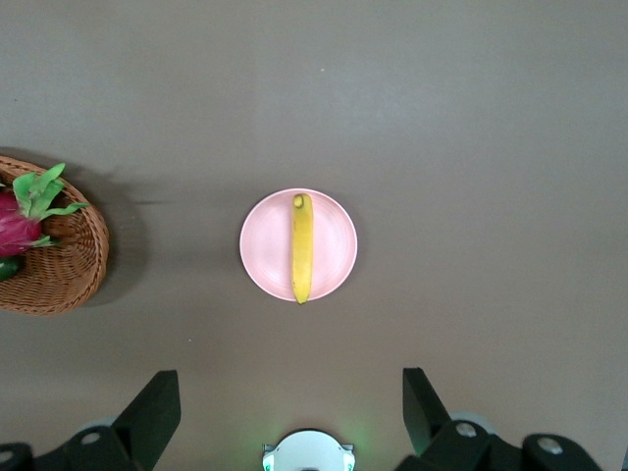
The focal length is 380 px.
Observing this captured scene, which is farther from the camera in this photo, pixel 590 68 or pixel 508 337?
pixel 508 337

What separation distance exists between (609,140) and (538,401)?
19.96 inches

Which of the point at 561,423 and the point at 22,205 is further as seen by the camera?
the point at 561,423

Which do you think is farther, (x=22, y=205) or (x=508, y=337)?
(x=508, y=337)

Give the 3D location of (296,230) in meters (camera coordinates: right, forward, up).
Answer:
(-0.032, 0.622, 0.011)

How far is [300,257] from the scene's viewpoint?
63.4 centimetres

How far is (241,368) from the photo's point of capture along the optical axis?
2.356ft

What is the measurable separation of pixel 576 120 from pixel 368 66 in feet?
1.16

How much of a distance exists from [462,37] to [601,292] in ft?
1.71

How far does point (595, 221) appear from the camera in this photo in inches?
25.97

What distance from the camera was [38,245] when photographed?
1.910 ft

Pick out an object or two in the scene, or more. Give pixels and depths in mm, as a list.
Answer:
- banana (301,248): 630 mm
- plate (266,246): 652 mm

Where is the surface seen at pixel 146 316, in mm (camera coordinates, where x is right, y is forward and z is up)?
(-309, 688, -145)

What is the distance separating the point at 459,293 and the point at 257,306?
1.206 ft

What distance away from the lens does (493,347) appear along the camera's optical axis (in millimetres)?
718

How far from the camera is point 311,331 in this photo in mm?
702

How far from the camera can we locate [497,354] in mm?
721

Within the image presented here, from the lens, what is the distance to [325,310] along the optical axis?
27.26 inches
